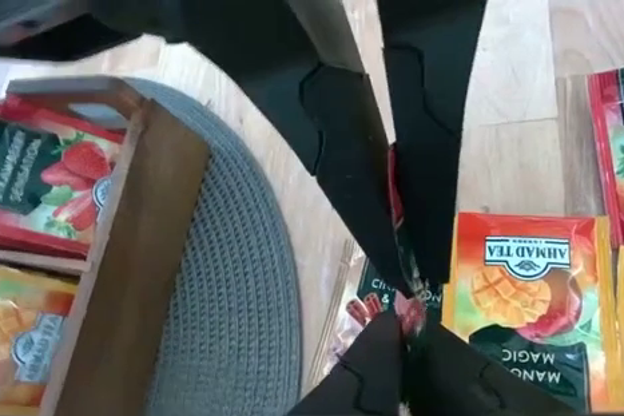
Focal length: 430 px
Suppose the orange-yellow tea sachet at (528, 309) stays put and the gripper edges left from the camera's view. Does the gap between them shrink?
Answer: no
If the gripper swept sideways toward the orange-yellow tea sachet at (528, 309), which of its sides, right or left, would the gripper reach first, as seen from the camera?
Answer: left
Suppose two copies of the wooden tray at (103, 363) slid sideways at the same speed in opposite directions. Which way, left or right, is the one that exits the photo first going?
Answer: left
